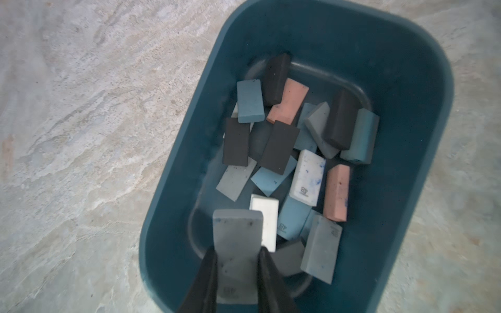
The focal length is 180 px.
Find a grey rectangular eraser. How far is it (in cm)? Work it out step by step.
Position in the image: (237, 230)
Endpoints: (217, 256), (257, 256)
Apparent span = 257 − 217 = 40 px
True span ≈ 2.0 cm
Depth = focal length × true span ÷ apparent span = 180 × 2.0 ÷ 40 = 9.0 cm
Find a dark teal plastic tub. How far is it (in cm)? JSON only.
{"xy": [406, 54], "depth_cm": 12.9}
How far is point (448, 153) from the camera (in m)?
0.170
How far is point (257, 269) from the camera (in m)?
0.086
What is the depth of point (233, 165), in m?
0.173
